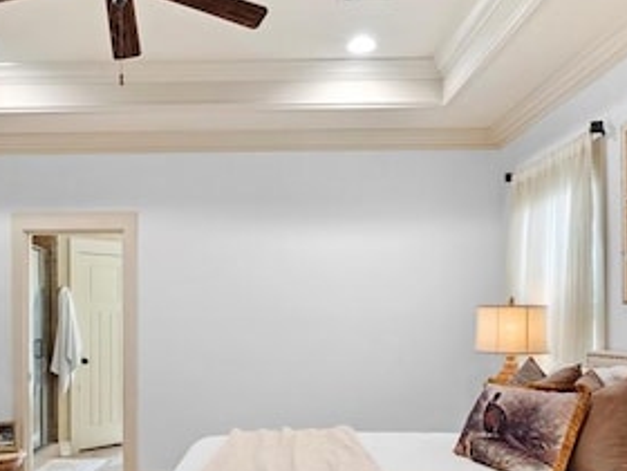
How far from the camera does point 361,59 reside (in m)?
4.25

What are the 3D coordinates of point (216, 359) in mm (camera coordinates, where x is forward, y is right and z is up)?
(4540, -722, -918)

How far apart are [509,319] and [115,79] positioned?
2.90 metres

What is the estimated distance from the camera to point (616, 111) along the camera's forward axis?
336 cm

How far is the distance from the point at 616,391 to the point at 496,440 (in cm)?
47

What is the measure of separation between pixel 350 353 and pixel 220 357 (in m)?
0.95

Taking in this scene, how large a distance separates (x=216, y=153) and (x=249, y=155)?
0.25 meters

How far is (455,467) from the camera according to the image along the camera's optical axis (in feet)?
7.92

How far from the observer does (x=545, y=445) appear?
2.30 meters

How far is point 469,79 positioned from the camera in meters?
3.86

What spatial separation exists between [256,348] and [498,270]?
1838mm

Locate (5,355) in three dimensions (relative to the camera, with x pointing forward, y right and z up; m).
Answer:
(4.42, -2.26, -0.88)

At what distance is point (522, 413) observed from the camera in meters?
2.46

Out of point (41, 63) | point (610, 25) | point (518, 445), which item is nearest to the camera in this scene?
point (518, 445)

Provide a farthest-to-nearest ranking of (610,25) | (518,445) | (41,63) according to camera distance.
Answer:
(41,63)
(610,25)
(518,445)

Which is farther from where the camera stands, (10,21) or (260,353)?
(260,353)

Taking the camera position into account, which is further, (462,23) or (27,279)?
(27,279)

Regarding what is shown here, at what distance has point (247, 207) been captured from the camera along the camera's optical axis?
4.71m

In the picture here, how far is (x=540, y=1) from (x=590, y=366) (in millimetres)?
1760

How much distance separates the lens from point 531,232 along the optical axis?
4.17 meters

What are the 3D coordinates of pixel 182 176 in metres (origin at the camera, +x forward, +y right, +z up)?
(4.70, -0.98, 0.42)

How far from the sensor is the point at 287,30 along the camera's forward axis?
3788 mm

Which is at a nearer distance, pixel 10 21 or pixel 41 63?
pixel 10 21
